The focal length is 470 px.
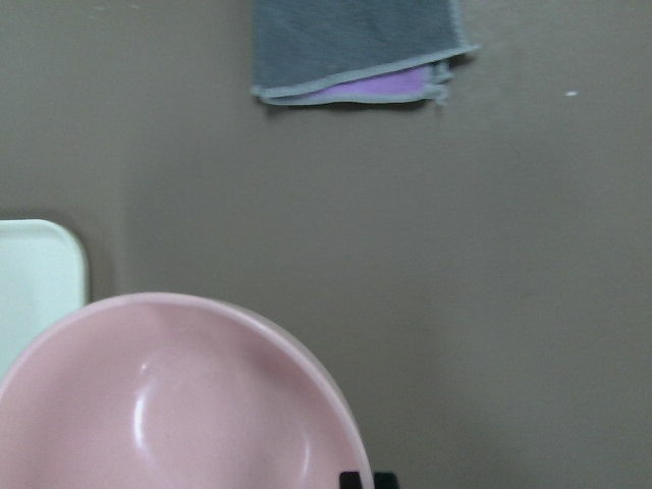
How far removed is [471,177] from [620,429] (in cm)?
16.7

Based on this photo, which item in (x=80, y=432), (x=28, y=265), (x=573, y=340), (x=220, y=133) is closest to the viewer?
(x=80, y=432)

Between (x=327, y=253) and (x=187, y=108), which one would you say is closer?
(x=327, y=253)

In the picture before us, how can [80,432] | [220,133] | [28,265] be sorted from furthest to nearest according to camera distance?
[28,265] → [220,133] → [80,432]

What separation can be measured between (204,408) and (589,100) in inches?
10.52

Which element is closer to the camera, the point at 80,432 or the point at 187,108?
the point at 80,432

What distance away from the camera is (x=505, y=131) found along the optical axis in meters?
0.283

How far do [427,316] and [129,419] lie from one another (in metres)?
0.173

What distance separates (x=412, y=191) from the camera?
29.3cm

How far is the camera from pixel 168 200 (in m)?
0.323

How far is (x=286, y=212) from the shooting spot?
0.307 metres

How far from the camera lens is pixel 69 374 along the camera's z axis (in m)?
0.183

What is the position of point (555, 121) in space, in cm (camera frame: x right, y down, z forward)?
(13.5, -7.2, 27.8)

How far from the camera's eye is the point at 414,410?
0.289m

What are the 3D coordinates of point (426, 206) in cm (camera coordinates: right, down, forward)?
(6.1, -2.3, 29.1)

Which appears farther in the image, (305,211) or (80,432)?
(305,211)

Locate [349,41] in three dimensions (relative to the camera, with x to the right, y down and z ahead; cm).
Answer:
(1.4, -12.6, 29.5)

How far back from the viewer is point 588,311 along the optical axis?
0.892ft

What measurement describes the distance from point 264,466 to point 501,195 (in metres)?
0.199

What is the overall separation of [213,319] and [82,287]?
0.191m

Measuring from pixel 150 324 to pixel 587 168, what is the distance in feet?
0.820

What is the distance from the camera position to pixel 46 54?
34.4 cm

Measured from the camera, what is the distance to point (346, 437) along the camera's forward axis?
17.4 cm
